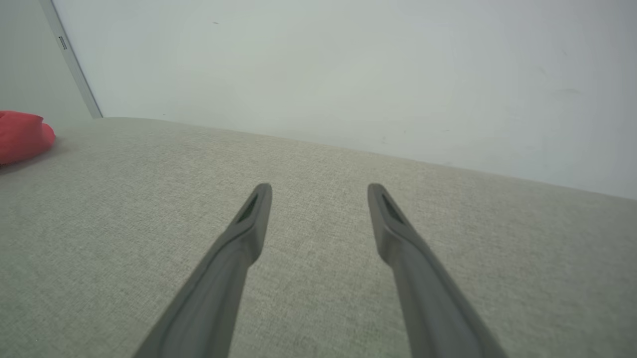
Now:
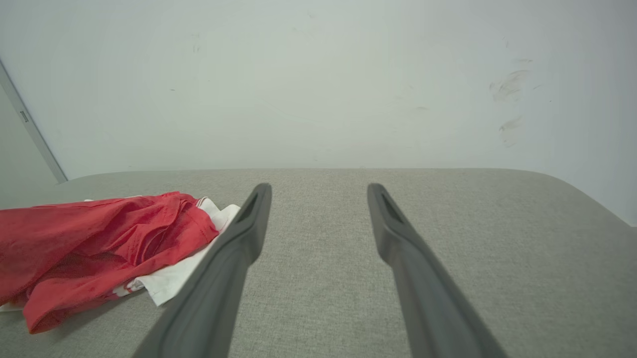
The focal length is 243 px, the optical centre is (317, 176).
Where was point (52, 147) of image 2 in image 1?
[90, 81]
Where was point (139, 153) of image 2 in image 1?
[174, 100]
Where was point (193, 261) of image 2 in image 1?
hidden
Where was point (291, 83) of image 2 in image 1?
[374, 25]
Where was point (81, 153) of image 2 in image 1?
[117, 92]
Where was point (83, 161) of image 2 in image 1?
[119, 101]
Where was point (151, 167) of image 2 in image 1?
[185, 118]
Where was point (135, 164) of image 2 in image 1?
[169, 112]
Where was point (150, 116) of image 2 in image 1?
[188, 56]
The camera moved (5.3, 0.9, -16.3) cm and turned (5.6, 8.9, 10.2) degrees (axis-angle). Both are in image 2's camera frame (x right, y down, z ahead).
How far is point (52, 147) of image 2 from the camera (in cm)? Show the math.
In image 1: (90, 81)
Lens distortion: too large to triangulate
Depth by eye ≈ 83.1 cm
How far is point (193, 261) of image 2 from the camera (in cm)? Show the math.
In image 1: hidden, so can't triangulate
Depth by eye ≈ 26.3 cm
